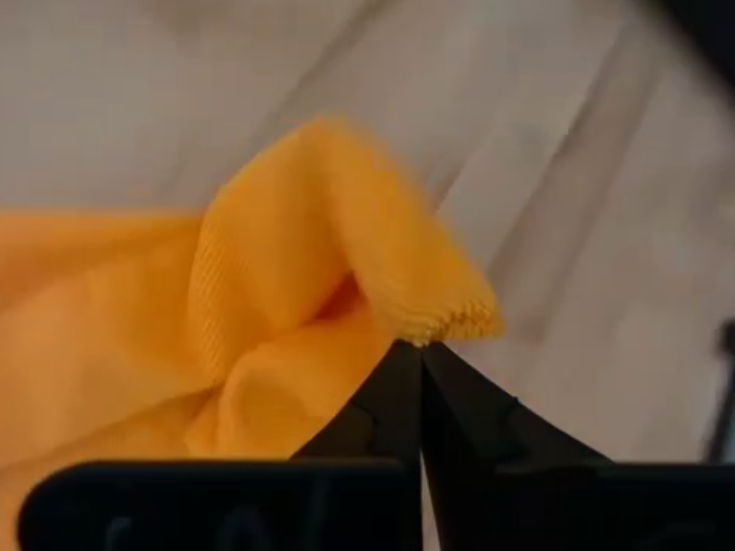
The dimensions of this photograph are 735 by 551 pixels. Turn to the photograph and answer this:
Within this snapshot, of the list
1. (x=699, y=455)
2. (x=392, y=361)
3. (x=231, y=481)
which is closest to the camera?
(x=231, y=481)

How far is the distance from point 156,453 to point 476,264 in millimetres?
173

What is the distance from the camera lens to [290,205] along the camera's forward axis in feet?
0.555

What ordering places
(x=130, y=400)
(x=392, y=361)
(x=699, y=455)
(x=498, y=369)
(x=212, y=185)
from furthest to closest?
(x=699, y=455) → (x=498, y=369) → (x=212, y=185) → (x=130, y=400) → (x=392, y=361)

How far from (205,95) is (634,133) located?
0.906ft

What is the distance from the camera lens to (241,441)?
6.93 inches

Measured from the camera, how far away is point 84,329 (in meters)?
0.178

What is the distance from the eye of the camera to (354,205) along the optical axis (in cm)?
14.9

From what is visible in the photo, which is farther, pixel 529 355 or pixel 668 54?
pixel 668 54

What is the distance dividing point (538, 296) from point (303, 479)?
0.262 meters

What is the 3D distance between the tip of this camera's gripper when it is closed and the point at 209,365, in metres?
0.106

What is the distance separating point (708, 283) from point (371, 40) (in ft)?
0.922

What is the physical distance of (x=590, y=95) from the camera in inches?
12.53

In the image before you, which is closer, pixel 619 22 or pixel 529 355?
pixel 529 355

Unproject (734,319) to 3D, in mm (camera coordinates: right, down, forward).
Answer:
(262, 31, 346)

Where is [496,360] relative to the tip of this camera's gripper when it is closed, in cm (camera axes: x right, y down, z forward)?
(5.6, 2.4, 14.9)

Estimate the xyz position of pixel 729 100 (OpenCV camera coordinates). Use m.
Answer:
(0.286, -0.138, 0.383)

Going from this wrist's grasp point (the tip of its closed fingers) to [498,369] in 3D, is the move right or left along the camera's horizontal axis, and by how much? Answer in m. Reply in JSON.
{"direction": "right", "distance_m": 0.057}

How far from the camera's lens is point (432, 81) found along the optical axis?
0.881ft

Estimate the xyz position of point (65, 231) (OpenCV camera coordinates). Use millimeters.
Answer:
(-109, -16, 180)

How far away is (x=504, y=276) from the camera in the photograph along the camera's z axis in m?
0.269

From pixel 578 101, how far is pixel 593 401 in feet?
0.611

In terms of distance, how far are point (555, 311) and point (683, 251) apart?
12.8cm

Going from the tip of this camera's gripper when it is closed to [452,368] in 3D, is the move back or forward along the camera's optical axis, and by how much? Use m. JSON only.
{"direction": "back", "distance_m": 0.022}

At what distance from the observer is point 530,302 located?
0.273m

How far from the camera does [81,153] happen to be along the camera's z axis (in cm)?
19.5

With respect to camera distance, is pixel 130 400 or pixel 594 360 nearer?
pixel 130 400
